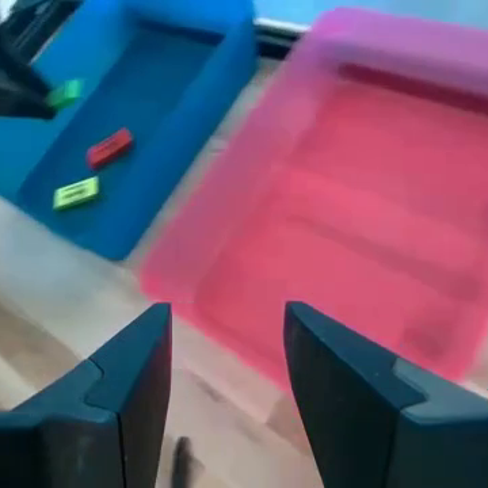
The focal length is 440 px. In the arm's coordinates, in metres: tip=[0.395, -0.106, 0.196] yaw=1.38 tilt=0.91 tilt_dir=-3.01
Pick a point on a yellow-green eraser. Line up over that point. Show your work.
Yellow-green eraser: pixel (76, 193)
Where the gripper would land: (332, 414)
Error right in the picture ≈ -0.206 m
Error up in the picture ≈ 0.207 m
Picture right, in the arm's axes = (cos(yaw), sin(yaw)) = (cos(1.38), sin(1.38)) = (0.190, 0.982)
Picture up, in the arm's axes = (-sin(yaw), cos(yaw)) = (-0.982, 0.190)
Move = error right × picture right + error up × picture up = -0.206 × (0.190, 0.982) + 0.207 × (-0.982, 0.190) = (-0.242, -0.163) m
Target = tip + move = (0.395, -0.106) + (-0.242, -0.163) = (0.153, -0.269) m
Length of the move = √((-0.242)² + (-0.163)²) = 0.292 m
Lined up before moving (within 0.02 m)? 0.292 ≥ 0.02, so no
